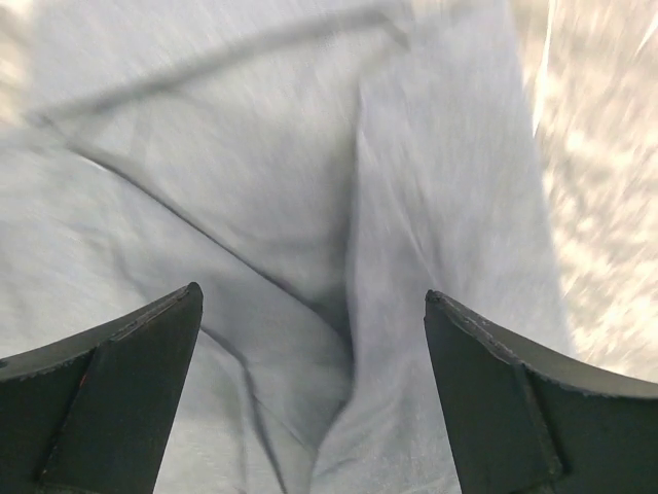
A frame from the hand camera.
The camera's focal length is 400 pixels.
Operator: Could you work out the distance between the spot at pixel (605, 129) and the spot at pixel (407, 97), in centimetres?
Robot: They're about 12.3 centimetres apart.
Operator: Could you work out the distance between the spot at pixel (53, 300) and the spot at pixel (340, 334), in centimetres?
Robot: They're about 13.4 centimetres apart.
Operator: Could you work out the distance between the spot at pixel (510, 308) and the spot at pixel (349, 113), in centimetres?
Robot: They're about 14.1 centimetres apart.
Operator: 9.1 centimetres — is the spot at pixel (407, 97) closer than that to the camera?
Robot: No.
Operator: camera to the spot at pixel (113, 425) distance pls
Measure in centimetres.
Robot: About 9.1 centimetres from the camera.
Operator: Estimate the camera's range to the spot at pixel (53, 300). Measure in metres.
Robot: Roughly 0.176 metres.
